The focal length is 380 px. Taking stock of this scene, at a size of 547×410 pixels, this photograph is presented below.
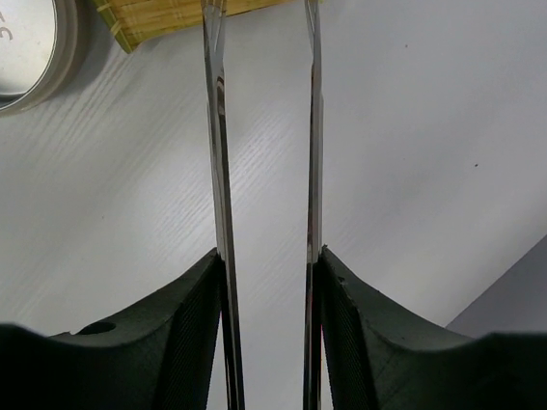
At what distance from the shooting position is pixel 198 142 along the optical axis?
27.9 cm

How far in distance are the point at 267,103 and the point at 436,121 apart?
5.49 inches

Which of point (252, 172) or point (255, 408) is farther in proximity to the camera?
point (255, 408)

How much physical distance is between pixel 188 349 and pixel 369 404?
0.129 ft

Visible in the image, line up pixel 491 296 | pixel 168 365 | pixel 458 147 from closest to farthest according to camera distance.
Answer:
1. pixel 168 365
2. pixel 458 147
3. pixel 491 296

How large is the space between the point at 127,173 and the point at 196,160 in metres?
0.05

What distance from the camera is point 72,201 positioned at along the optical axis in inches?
11.05

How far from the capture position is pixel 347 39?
0.27 metres

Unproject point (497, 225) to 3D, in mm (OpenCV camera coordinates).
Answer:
(213, 19, 354)

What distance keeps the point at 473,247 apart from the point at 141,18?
338 mm

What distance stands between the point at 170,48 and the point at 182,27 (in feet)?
0.10

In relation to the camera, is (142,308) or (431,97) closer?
(142,308)

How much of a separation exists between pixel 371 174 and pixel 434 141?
0.06 metres

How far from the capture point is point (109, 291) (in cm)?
31.4

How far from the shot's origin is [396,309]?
89 mm

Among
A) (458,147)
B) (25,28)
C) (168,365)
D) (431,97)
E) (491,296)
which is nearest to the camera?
(168,365)

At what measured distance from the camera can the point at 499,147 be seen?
0.32m

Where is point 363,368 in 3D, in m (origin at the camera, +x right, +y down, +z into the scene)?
(0.016, 0.029, 0.067)

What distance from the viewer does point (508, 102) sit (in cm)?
30.8

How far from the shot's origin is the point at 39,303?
0.31 meters

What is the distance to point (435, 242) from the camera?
0.35 m

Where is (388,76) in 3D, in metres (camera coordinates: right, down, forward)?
(0.087, -0.097, 0.284)

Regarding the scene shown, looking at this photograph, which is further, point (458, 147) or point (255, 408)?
point (255, 408)
